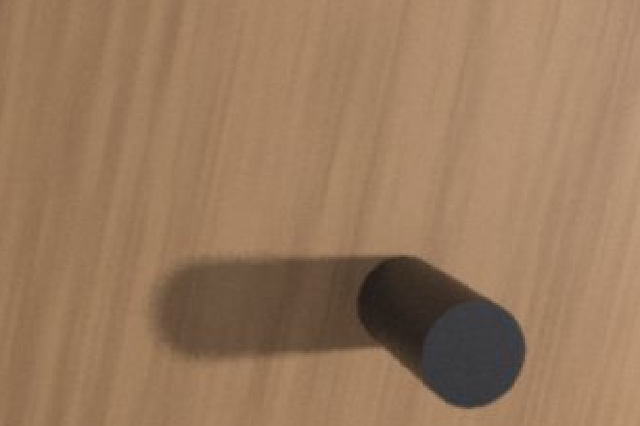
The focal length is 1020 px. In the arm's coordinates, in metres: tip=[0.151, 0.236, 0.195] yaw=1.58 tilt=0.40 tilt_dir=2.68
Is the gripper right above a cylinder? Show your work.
Cylinder: at (441, 331)
Spot straight below the gripper: (86, 131)
Offset right in the picture ~ 0.078 m
Offset up in the picture ~ -0.043 m
Picture right, in the arm's axes = (cos(yaw), sin(yaw)) = (cos(1.58), sin(1.58)) = (-0.009, 1.000)
Picture up, in the arm's axes = (-sin(yaw), cos(yaw)) = (-1.000, -0.009)
Move = offset right * picture right + offset up * picture up = 0.078 * (-0.009, 1.000) + (-0.043) * (-1.000, -0.009) = (0.042, 0.078) m
Goal = tip + move = (0.151, 0.236) + (0.042, 0.078) = (0.193, 0.314) m
Length of the move = sqrt(0.042**2 + 0.078**2) = 0.089 m
Lined up (within 0.02 m)? 0.089 >= 0.02, so no
